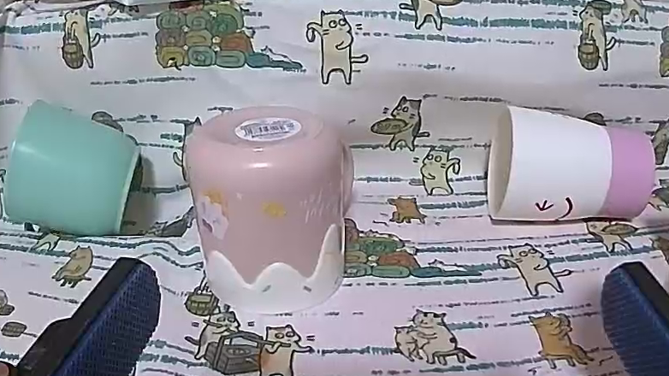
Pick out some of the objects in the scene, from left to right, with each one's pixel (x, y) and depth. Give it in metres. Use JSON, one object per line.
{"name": "green cup", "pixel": [68, 172], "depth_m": 0.313}
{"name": "pink cup", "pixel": [270, 186], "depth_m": 0.242}
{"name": "white cup", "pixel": [543, 166], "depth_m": 0.318}

